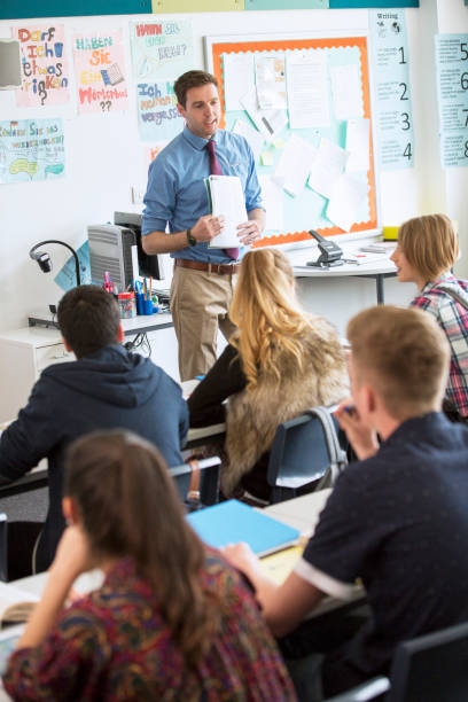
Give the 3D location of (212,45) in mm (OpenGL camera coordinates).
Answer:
(-125, 1800, -5406)

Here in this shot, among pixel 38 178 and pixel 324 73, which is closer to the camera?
pixel 38 178

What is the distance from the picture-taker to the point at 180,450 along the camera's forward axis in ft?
8.53

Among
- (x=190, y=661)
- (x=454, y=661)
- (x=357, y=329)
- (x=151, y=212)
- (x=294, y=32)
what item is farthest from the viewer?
(x=294, y=32)

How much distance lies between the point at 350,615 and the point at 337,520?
0.48m

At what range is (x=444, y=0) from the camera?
6.40 meters

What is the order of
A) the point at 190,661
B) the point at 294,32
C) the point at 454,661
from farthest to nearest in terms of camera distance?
1. the point at 294,32
2. the point at 454,661
3. the point at 190,661

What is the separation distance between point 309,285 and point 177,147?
2.08 metres

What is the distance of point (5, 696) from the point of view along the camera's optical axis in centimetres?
144

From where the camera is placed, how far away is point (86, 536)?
1208 millimetres

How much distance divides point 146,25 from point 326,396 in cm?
320

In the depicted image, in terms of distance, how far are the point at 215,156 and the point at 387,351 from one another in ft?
9.82

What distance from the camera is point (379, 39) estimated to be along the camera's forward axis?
6.27 metres

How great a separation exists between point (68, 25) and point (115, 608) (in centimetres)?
425

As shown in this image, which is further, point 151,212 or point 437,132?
point 437,132

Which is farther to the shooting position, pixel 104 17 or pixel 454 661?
pixel 104 17

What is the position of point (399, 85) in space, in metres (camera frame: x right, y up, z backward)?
(1.16, 1.87, -6.45)

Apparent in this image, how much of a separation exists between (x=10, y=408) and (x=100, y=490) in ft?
12.0

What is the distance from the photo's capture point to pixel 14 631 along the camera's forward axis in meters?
1.61

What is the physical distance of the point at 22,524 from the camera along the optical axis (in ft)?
8.79

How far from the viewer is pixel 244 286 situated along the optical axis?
2.84 meters

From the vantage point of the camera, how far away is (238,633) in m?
1.21

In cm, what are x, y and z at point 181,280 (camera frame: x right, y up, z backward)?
(-25, 34, -439)
